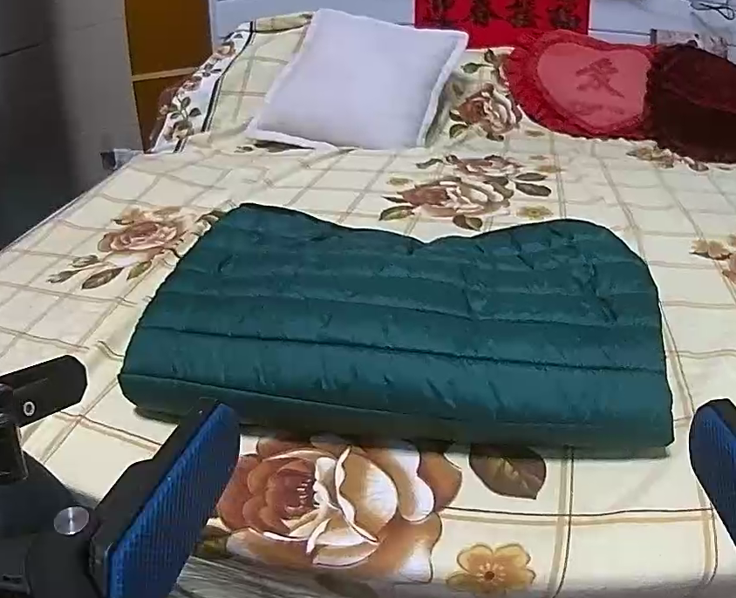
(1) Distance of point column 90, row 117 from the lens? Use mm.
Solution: 1661
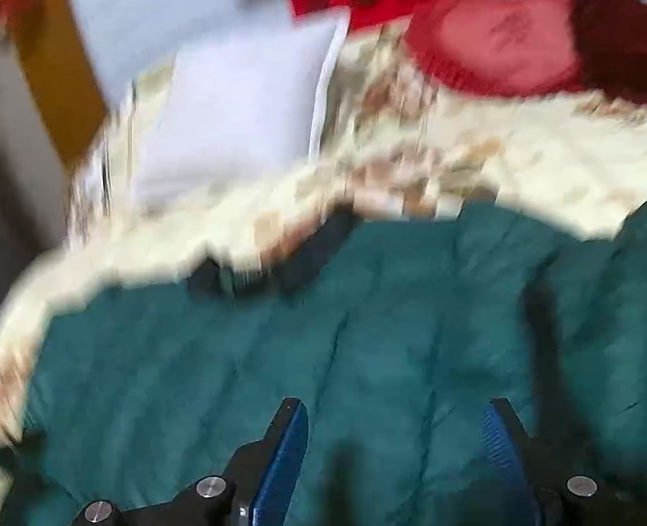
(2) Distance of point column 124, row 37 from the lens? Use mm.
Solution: 934
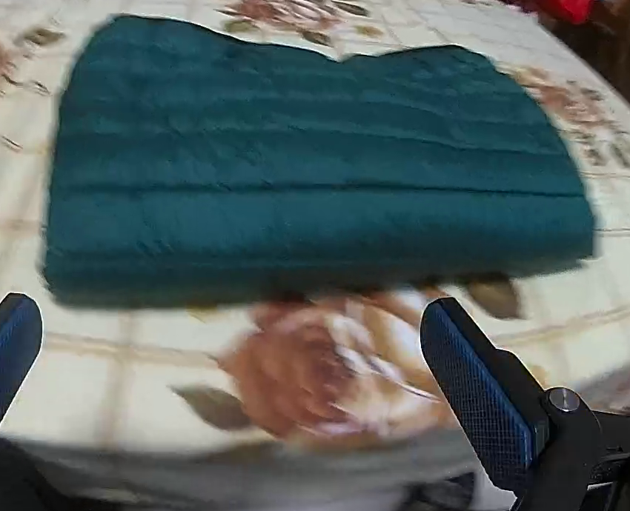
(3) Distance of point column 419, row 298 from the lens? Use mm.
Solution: 330
